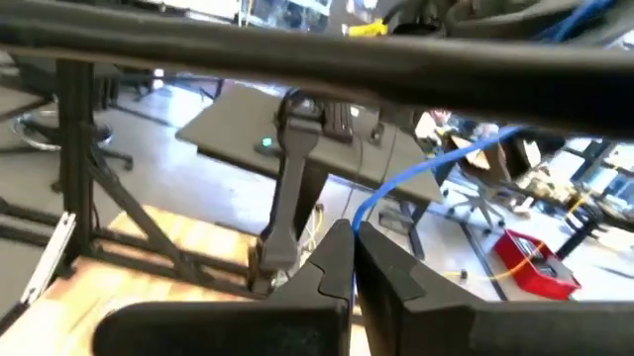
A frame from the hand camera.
### Quick one: depth of the point at (170,107)? Use a full sentence.
The camera is separated from the point at (170,107) by 2.90 meters.

### The point at (369,193) or the point at (224,337): which one is nearer the camera? Use a full sentence.
The nearer to the camera, of the point at (369,193) and the point at (224,337), is the point at (224,337).

### Check whether the distance from the camera to the point at (496,199) exceeds 2 meters.
yes

### Tell me how far into the scene the point at (30,172) sits, measured from the camera. Use a full sentence.
The point at (30,172) has a depth from the camera of 1.71 meters.

### dist the point at (369,193) to the point at (170,107)? Use a full sentence.
The distance separating the point at (369,193) and the point at (170,107) is roughly 1.98 meters.

### Work out how far the point at (238,326) is from the camera's viewpoint. Use a full sentence.
Judging by eye, the point at (238,326) is 0.04 meters from the camera.

### If I'm looking through this camera, how far away is the point at (500,260)? Use a full sentence.
The estimated depth of the point at (500,260) from the camera is 2.70 meters.

